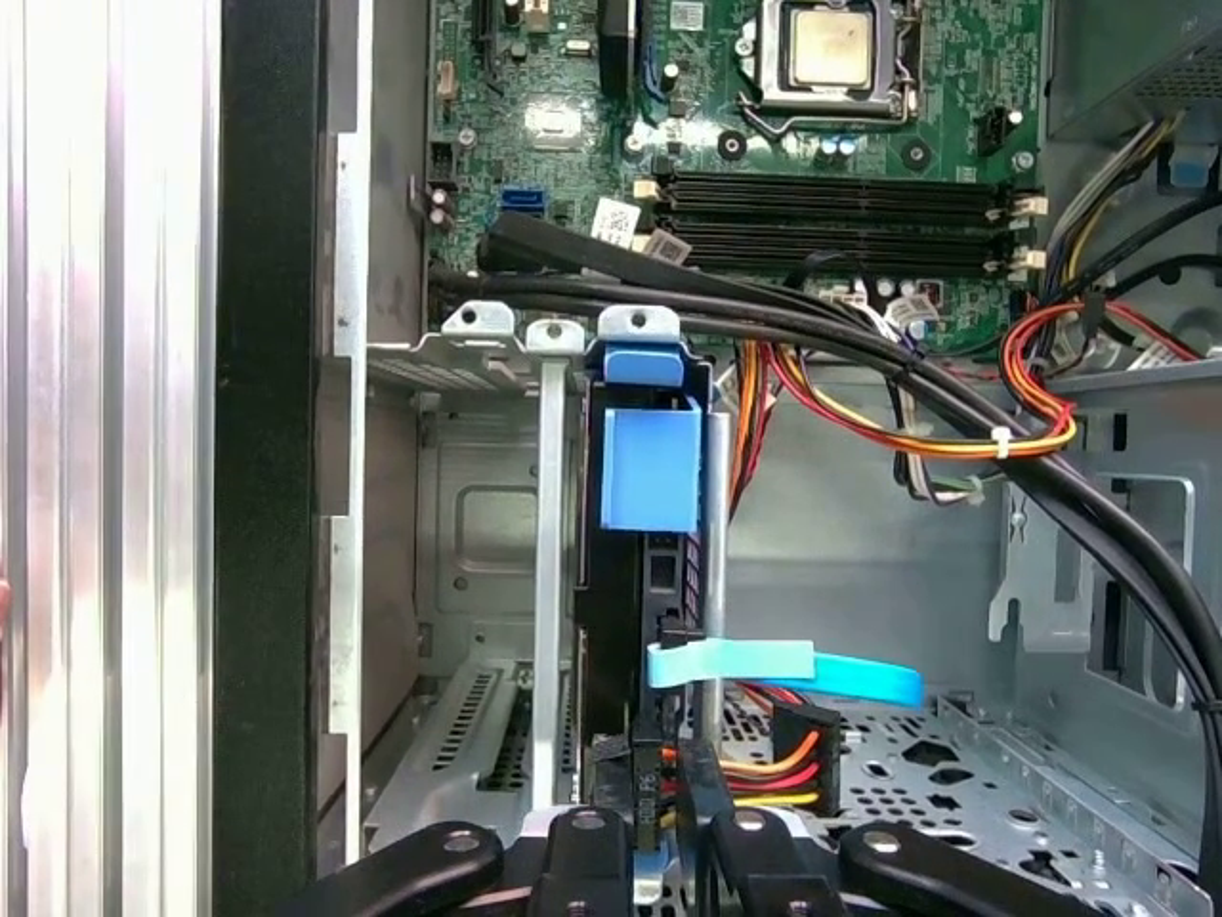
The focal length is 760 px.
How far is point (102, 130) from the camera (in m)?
0.310
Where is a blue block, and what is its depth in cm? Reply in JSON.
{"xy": [652, 447], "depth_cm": 16.3}
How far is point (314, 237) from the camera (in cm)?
14.3
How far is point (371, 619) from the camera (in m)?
0.239
